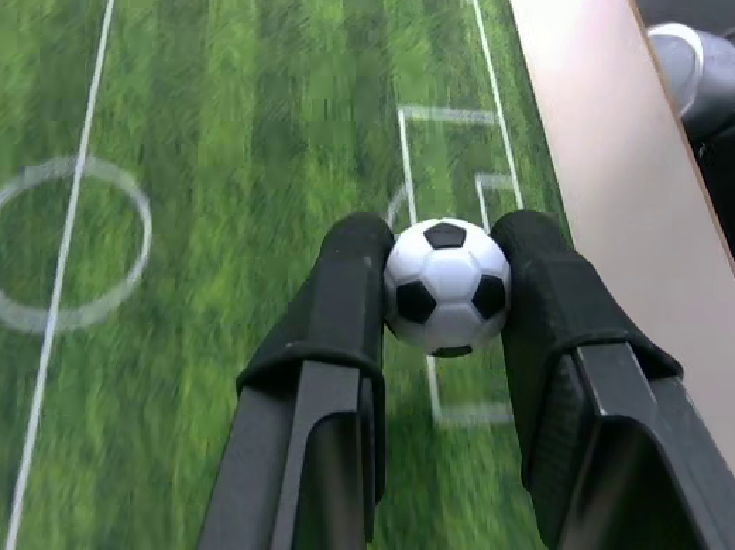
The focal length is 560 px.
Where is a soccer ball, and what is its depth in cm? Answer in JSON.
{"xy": [446, 268], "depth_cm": 8.3}
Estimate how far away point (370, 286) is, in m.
0.074
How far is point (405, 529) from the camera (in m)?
0.109
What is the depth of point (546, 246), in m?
0.084
